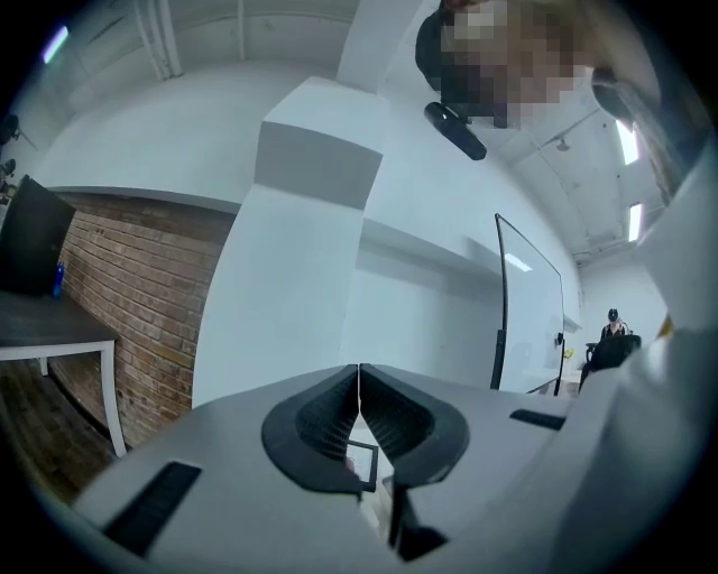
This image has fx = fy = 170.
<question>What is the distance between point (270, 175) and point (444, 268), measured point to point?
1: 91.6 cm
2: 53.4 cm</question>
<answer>1: 91.6 cm</answer>
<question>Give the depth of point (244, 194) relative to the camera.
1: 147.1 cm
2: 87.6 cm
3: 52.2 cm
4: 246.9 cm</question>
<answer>3: 52.2 cm</answer>
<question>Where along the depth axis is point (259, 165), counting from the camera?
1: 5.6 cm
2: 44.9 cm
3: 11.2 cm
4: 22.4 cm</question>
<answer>2: 44.9 cm</answer>
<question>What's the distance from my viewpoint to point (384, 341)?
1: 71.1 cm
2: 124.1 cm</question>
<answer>1: 71.1 cm</answer>
